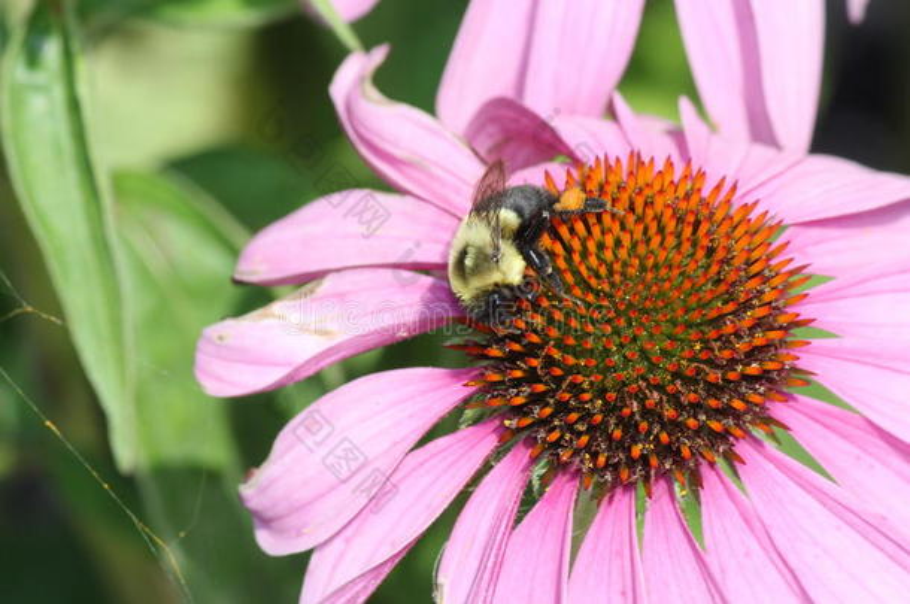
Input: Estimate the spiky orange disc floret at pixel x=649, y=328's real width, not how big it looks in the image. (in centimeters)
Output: 3.2 cm
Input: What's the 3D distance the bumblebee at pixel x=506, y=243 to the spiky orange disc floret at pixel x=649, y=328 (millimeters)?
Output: 17 mm
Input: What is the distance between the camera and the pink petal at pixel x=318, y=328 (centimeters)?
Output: 18.7 cm
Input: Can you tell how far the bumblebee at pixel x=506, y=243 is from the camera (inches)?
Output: 7.3 in
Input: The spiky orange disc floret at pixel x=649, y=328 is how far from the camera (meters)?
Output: 0.189 m
